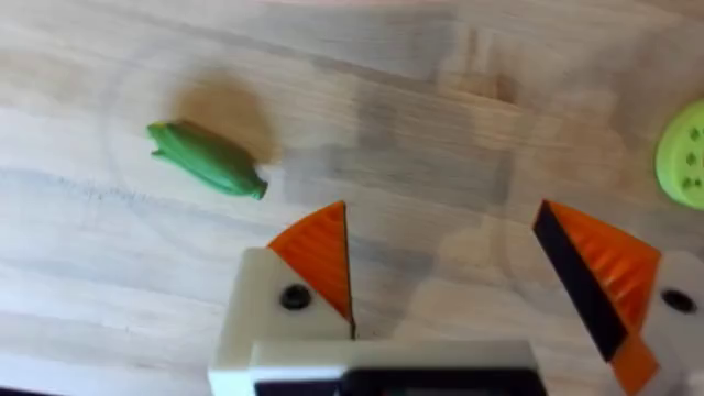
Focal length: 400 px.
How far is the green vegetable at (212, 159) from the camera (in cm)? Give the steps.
Real size ~ 9.5 cm
Endpoints: (148, 125), (267, 188)
Size in pixels = sqrt((267 - 148)**2 + (188 - 125)**2) = 135 px
Distance from the camera = focal length * real size / size in pixels = 400 * 9.5 / 135 = 28.1 cm
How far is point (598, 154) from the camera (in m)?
0.33
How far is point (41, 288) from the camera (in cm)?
34.2
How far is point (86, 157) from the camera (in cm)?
31.3
